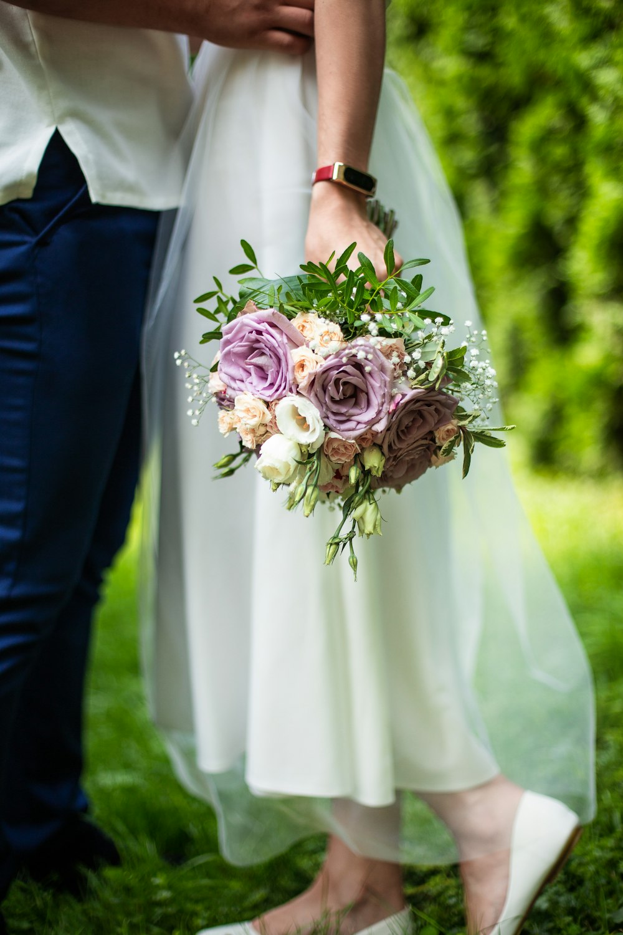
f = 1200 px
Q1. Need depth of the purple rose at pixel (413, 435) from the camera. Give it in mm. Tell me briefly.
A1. Maybe 982 millimeters.

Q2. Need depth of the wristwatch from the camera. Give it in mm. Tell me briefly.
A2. Maybe 1120 millimeters.

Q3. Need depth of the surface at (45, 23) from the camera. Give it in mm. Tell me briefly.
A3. Maybe 1132 millimeters.

